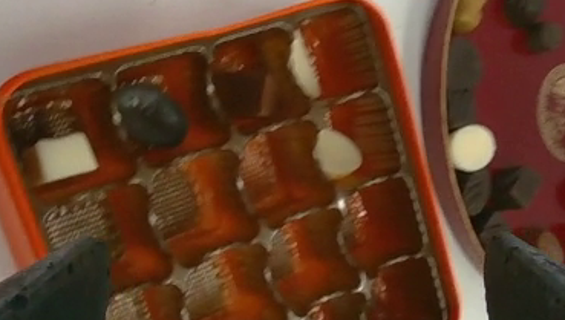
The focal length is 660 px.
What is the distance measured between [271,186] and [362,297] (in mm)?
72

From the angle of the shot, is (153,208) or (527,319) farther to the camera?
(153,208)

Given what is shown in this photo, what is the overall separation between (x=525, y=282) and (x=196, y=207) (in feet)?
0.629

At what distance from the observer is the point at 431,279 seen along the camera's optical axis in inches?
13.25

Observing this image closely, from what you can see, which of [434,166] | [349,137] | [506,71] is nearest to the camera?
[349,137]

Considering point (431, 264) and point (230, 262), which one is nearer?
point (230, 262)

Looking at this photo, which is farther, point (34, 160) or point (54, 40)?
point (54, 40)

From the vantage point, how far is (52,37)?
29.1 cm

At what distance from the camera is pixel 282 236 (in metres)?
0.310

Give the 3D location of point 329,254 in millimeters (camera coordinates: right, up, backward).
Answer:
(23, -46, -319)

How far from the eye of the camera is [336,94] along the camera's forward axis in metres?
0.319

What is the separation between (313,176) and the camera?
1.042 feet

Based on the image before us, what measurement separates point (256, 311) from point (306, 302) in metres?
0.025

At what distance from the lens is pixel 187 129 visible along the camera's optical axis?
29.8 cm

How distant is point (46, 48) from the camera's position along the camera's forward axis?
0.289 m

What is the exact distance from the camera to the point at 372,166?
1.074 ft

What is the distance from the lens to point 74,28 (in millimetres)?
296

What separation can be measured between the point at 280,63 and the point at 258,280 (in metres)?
0.100

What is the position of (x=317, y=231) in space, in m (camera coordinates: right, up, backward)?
(0.017, -0.034, -0.316)

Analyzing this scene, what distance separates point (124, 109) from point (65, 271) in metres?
0.163

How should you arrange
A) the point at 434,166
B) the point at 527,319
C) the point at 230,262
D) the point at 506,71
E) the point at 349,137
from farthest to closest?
the point at 506,71
the point at 434,166
the point at 349,137
the point at 230,262
the point at 527,319

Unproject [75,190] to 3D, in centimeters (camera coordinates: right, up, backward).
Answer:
(-8.3, -1.2, -26.7)

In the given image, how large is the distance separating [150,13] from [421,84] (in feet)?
0.560
